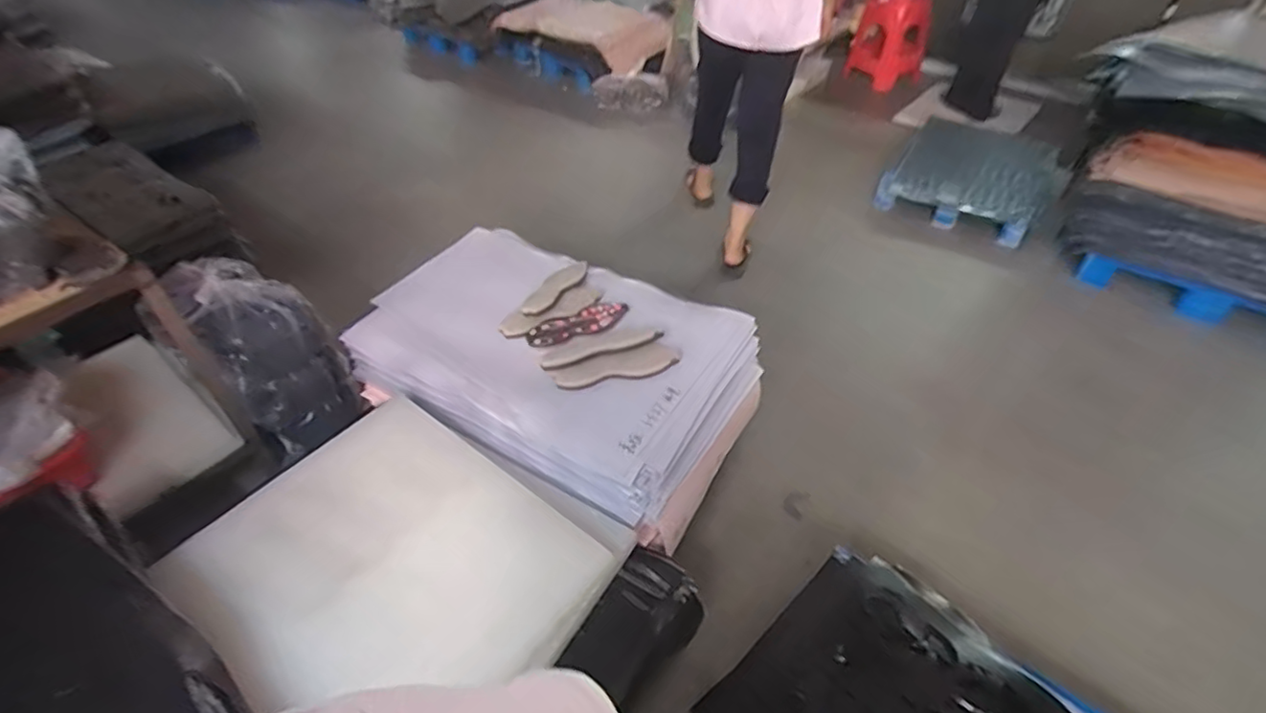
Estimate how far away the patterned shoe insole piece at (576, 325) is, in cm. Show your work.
Opposite edges: (527, 342), (629, 307)
Physical size ≈ 27.5 cm
Size in pixels = √((629 − 527)² + (342 − 307)²) = 108 px
Focal length ≈ 630 px
Distance from the camera = focal length × physical size / size in pixels = 630 × 27.5 / 108 = 160.4 cm
